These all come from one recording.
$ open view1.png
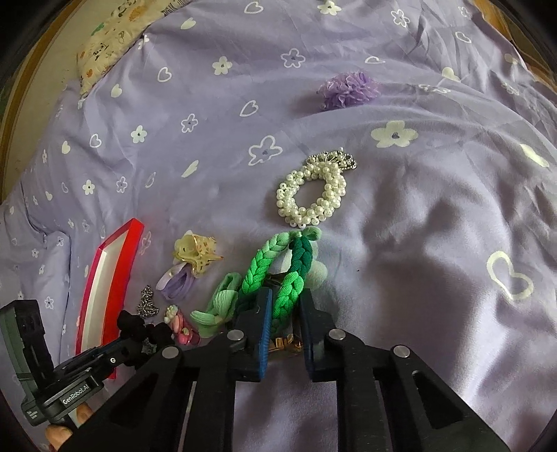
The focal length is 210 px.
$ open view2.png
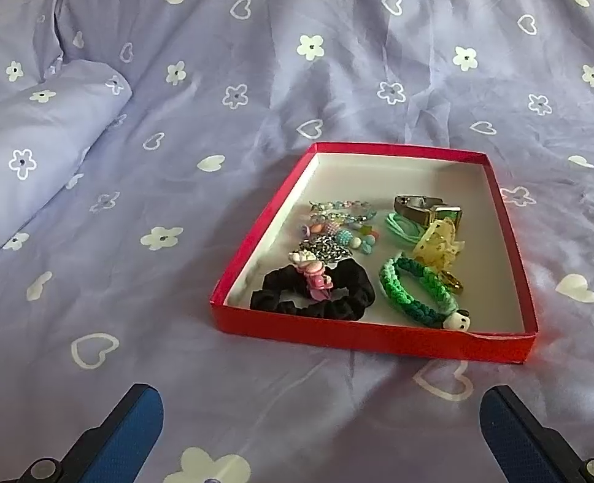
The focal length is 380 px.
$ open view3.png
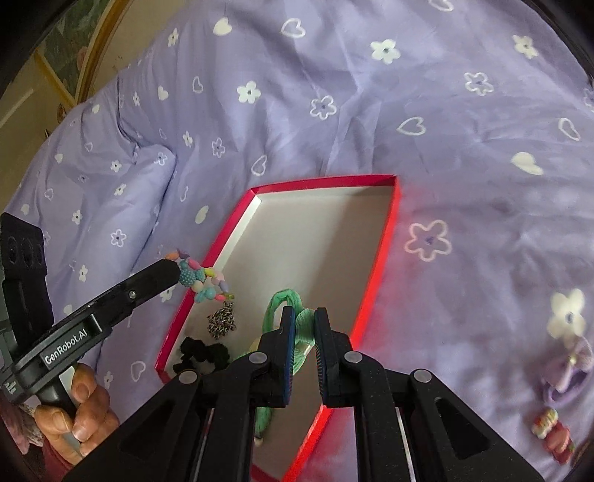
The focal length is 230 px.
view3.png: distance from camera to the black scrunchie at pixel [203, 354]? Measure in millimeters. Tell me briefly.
Somewhere near 208 millimeters.
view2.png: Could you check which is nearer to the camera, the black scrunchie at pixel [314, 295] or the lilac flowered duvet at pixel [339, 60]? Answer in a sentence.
That's the black scrunchie.
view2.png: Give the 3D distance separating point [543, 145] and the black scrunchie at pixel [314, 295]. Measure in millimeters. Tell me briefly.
Around 402 millimeters.
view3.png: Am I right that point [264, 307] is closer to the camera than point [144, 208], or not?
yes
